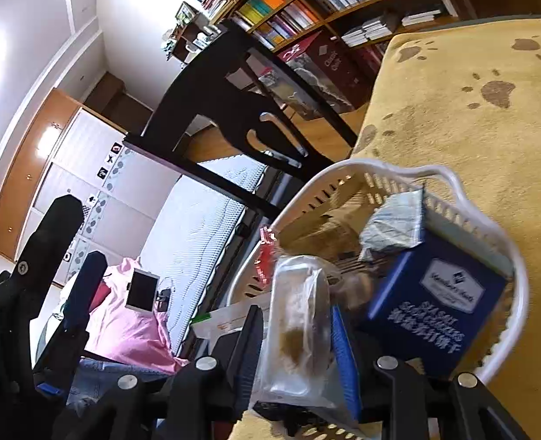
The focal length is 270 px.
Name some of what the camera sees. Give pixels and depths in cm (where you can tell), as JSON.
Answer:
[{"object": "white slotted basket", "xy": [512, 257], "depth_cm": 8.3}, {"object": "yellow paw-print cloth", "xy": [517, 139]}, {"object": "blue box", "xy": [438, 305], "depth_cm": 9.5}, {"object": "clear snack packet", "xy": [299, 331]}, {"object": "silver foil pouch", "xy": [395, 222], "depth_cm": 10.9}]

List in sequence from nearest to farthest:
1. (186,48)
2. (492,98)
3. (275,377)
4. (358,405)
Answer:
(358,405)
(275,377)
(492,98)
(186,48)

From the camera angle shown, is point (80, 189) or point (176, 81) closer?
point (176, 81)

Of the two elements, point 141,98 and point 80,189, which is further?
point 141,98

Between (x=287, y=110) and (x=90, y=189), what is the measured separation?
2780 mm

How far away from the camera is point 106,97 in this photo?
4.09 m

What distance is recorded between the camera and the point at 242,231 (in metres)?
1.21

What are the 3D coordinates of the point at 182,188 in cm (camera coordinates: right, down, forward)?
(-76.9, -27.9, 224.8)

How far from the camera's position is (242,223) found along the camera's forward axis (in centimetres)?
120.7

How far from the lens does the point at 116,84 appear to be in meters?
4.14

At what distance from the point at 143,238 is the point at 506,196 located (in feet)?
12.85

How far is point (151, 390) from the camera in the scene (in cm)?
6.6

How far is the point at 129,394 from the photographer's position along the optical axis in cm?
5.6

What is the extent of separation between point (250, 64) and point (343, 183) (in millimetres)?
2346

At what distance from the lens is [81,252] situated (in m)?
3.05

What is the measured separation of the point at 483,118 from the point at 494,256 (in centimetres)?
17.0

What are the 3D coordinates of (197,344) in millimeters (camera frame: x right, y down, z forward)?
(-359, 580, 1150)

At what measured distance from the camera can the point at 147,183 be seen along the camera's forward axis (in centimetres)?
349.1
